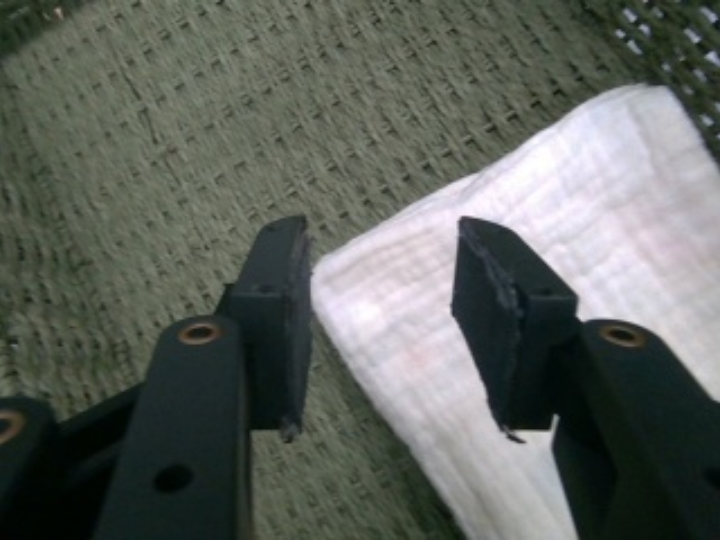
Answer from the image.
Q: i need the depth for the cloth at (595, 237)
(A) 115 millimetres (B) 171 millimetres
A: B
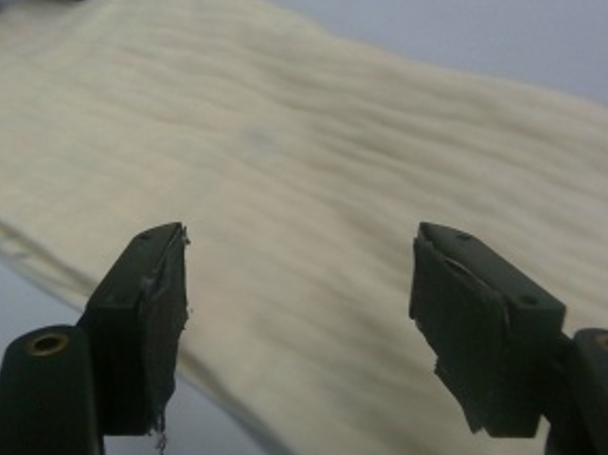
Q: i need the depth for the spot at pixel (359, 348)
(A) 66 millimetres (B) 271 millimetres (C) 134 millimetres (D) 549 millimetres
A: C
